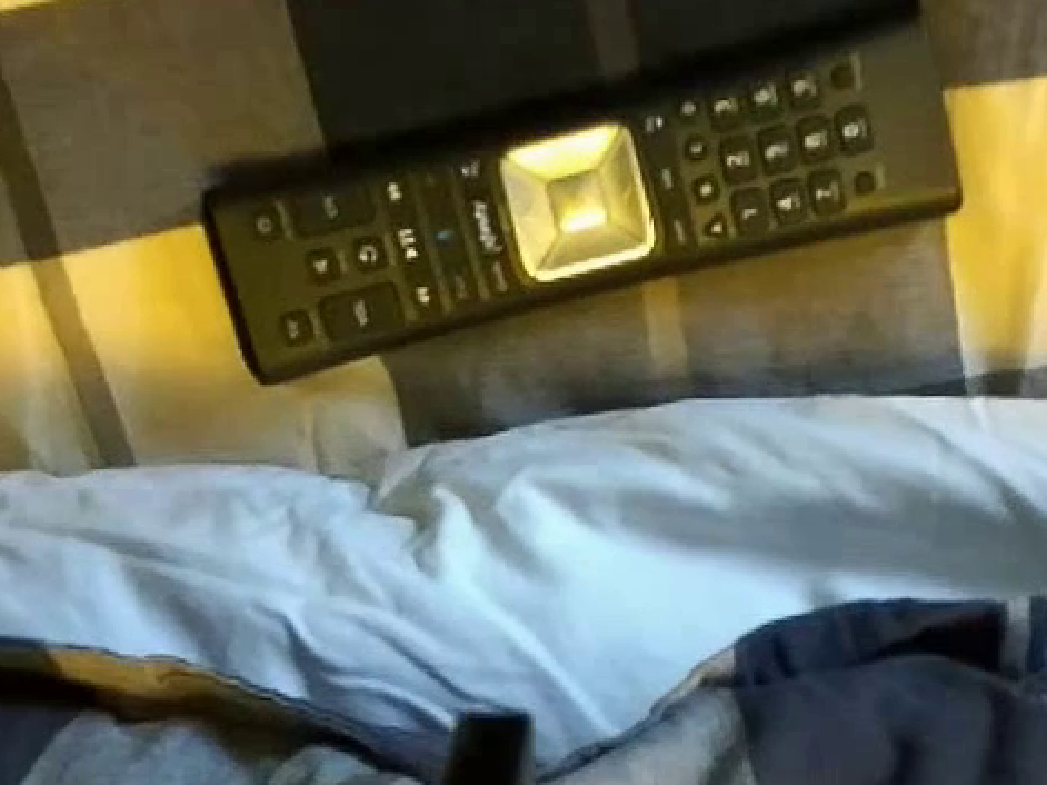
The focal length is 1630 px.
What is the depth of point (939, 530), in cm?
40.5
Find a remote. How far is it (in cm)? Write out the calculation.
Pixel: (419, 250)
Edge pixels: (222, 287), (945, 100)
Size in the image = √((945 − 222)² + (287 − 100)²) = 747 px
True size ≈ 18.7 cm
Distance from the camera = focal length × true size / size in the image = 1630 × 18.7 / 747 = 40.8 cm
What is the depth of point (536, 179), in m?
0.406
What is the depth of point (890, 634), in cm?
32.8
